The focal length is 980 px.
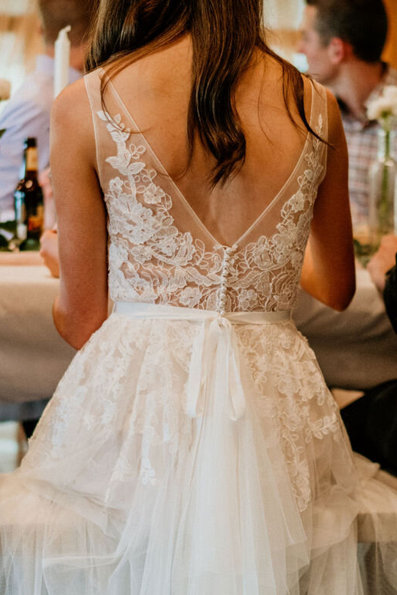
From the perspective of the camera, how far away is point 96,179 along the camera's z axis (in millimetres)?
1512

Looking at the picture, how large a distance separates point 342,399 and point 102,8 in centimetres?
197

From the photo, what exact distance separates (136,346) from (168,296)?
92 mm

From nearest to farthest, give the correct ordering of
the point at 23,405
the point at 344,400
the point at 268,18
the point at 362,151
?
1. the point at 268,18
2. the point at 23,405
3. the point at 344,400
4. the point at 362,151

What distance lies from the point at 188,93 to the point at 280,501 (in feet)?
1.98

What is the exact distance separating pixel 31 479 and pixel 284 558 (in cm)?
44

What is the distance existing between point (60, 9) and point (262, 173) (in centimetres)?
200

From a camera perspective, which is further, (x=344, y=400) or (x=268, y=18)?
(x=344, y=400)

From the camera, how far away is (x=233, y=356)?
4.76 feet

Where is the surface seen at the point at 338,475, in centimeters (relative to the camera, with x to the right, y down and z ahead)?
(23, 30, 161)

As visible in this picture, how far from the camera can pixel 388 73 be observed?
3901mm

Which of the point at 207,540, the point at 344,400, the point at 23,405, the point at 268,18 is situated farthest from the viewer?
the point at 344,400

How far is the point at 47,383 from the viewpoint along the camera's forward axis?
1.93 metres

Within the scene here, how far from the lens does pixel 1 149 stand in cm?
312

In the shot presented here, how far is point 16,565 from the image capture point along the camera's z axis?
1.43 meters

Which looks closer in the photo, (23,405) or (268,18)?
(268,18)

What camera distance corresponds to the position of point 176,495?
1.40m

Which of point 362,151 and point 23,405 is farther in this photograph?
point 362,151

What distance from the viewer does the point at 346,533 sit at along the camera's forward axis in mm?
1510

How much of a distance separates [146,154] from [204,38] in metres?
0.19

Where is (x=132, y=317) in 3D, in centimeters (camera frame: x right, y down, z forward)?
(-10, 3, 153)

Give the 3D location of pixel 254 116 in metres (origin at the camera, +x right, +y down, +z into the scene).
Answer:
(0.08, -0.27, 1.48)

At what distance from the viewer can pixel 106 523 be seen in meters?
1.44
